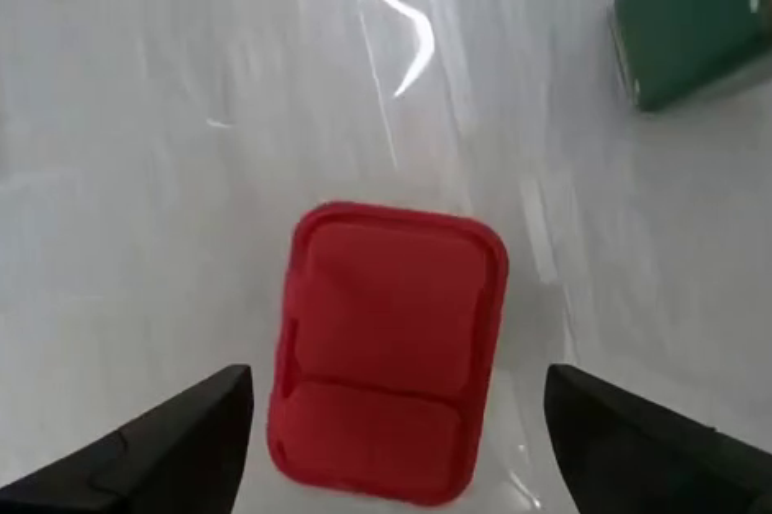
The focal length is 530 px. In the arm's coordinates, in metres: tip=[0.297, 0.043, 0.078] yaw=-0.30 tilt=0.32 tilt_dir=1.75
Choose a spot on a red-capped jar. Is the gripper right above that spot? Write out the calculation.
Red-capped jar: pixel (390, 352)
Where the gripper would land: (406, 388)
Gap right in the picture ≈ -0.003 m
Gap up in the picture ≈ 0.007 m
Picture right, in the arm's axes = (cos(yaw), sin(yaw)) = (cos(-0.30), sin(-0.30)) = (0.955, -0.296)
Picture up, in the arm's axes = (-sin(yaw), cos(yaw)) = (0.296, 0.955)
Move = gap right × picture right + gap up × picture up = -0.003 × (0.955, -0.296) + 0.007 × (0.296, 0.955) = (-0.001, 0.008) m
Target = tip + move = (0.297, 0.043) + (-0.001, 0.008) = (0.296, 0.051) m
Length of the move = √((-0.001)² + 0.008²) = 0.008 m
Lined up (within 0.02 m)? 0.008 < 0.02, so yes
